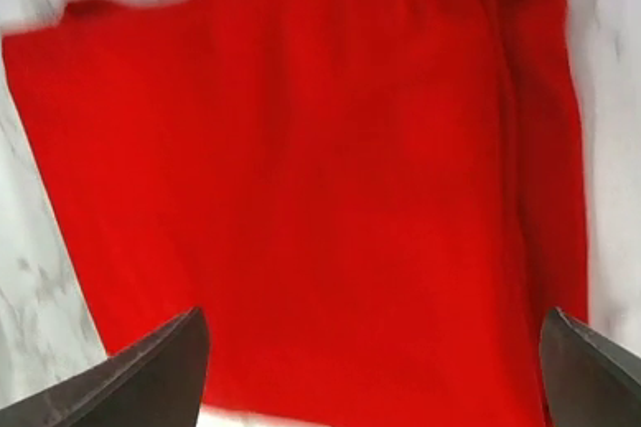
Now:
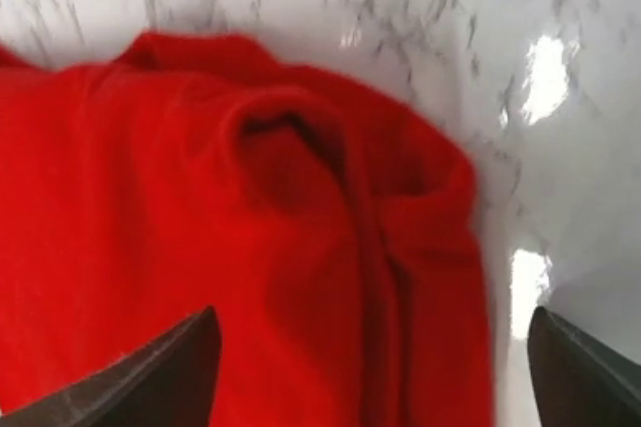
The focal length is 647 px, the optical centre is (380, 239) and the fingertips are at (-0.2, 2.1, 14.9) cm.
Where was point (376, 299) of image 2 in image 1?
[503, 91]
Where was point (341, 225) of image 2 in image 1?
[483, 30]
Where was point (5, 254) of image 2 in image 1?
[131, 169]
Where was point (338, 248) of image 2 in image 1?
[482, 45]
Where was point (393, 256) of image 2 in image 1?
[511, 59]
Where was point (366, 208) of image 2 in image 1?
[495, 21]
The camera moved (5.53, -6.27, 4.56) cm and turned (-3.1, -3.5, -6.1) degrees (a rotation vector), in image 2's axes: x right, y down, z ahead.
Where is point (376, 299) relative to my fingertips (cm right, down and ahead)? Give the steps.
In image 1: (503, 91)
Lens distortion: small
Corrected for the turn = (503, 91) rotated by (3.1, 3.5, 6.1) degrees = (564, 68)
Disparity in y = 68 − 299 = -231 px
Pixels from centre = 68 − 239 = -171 px
Depth = (focal length × move down − pixels from centre × move ahead) / disparity = (647 × (-6.27) − (-171) × 4.56) / (-231) = (-4056.69 − (-779.76)) / (-231) = -3276.93 / (-231) = 14.2 cm
Right of the camera = (x − centre x) × depth / focal length = (376 − 380) × 14.2 / 647 = -0.1 cm
Down from the camera = (y − centre y) × depth / focal length = (299 − 239) × 14.2 / 647 = 1.3 cm
Offset = (right, down, depth) − fingertips = (-0.1, 1.3, 14.2) − (-0.2, 2.1, 14.9) = (0.1, -0.8, -0.7) cm
Between the fingers? maybe
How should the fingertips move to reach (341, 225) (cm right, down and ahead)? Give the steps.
In image 1: (483, 30)
Lens distortion: small
Corrected for the turn = (483, 30) rotated by (3.1, 3.5, 6.1) degrees = (551, 2)
Disparity in y = 2 − 225 = -223 px
Pixels from centre = 2 − 239 = -237 px
Depth = (focal length × move down − pixels from centre × move ahead) / disparity = (647 × (-6.27) − (-237) × 4.56) / (-223) = (-4056.69 − (-1080.72)) / (-223) = -2975.97 / (-223) = 13.3 cm
Right of the camera = (x − centre x) × depth / focal length = (341 − 380) × 13.3 / 647 = -0.8 cm
Down from the camera = (y − centre y) × depth / focal length = (225 − 239) × 13.3 / 647 = -0.3 cm
Offset = (right, down, depth) − fingertips = (-0.8, -0.3, 13.3) − (-0.2, 2.1, 14.9) = (-0.6, -2.4, -1.6) cm
Between the fingers? no
